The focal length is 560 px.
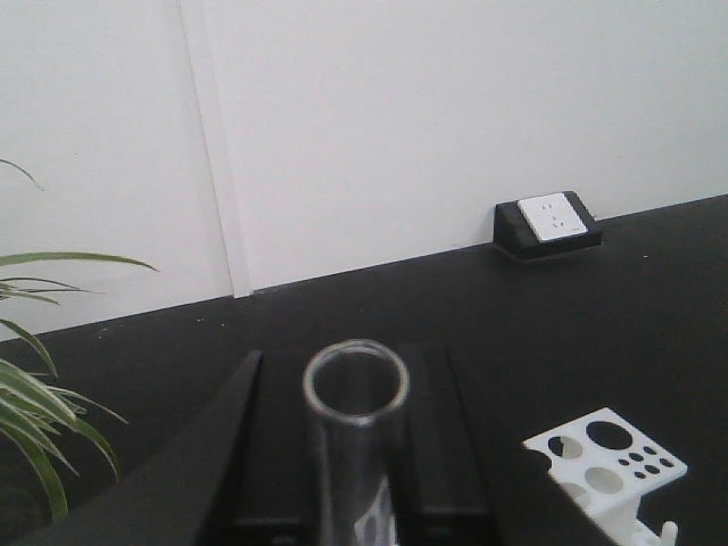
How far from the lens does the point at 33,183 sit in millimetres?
709

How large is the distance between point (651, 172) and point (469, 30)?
45.8 cm

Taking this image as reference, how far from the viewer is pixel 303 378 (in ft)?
0.329

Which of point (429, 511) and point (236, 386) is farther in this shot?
point (236, 386)

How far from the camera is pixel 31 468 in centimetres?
55.0

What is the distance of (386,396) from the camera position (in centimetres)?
9.5

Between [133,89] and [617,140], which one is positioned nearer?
[133,89]

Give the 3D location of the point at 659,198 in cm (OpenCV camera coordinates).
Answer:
(56.9, -9.5, 105.0)

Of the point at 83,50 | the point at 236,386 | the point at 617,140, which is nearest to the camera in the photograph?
the point at 236,386

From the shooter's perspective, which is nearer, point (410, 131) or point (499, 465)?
point (499, 465)

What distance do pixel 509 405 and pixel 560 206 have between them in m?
0.462

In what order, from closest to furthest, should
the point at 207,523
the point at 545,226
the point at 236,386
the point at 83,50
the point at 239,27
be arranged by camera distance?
1. the point at 207,523
2. the point at 236,386
3. the point at 83,50
4. the point at 239,27
5. the point at 545,226

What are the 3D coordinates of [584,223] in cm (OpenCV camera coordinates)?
(37.8, -4.3, 92.1)

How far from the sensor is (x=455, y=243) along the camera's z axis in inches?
37.30

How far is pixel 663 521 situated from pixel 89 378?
2.010 ft

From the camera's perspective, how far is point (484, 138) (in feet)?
2.921

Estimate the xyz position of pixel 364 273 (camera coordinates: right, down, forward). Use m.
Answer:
(0.020, 0.038, 0.884)

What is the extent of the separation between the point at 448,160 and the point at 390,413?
2.725 ft

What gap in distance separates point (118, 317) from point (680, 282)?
0.796 meters

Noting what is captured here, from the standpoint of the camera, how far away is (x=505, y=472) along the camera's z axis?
78mm

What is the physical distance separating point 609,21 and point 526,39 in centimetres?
14.8

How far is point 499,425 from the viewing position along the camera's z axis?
3.48 inches

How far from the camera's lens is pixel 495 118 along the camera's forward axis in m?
0.884
